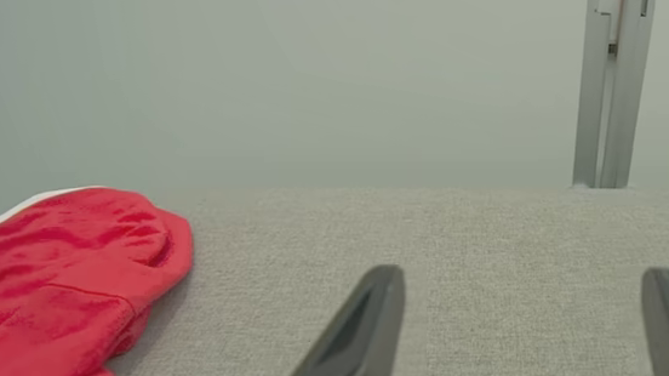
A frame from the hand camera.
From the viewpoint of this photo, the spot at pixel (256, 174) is 87 cm away.
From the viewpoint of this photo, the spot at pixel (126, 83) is 85 cm away.
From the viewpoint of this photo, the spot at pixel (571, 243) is 37 cm away.
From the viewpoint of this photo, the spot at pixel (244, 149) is 86 cm away.
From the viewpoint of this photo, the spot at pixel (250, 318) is 34 cm away.
